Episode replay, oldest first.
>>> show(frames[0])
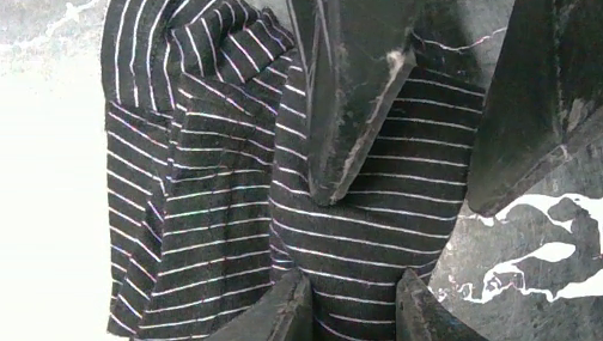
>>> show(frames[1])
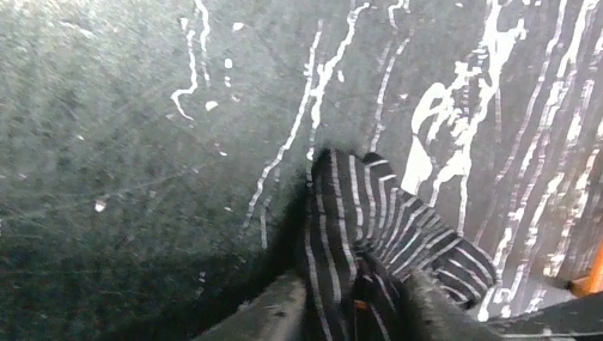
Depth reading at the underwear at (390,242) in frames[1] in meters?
0.150 m
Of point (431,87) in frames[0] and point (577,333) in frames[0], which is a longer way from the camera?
point (577,333) in frames[0]
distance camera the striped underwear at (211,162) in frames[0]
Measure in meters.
0.157 m
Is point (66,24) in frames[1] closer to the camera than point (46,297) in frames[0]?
yep
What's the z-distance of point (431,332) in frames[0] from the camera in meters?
0.090 m
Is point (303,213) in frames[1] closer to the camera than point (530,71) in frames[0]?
nope
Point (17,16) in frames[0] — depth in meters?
0.178 m
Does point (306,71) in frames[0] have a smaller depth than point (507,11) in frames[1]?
yep
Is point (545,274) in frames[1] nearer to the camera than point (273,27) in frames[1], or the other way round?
point (273,27) in frames[1]
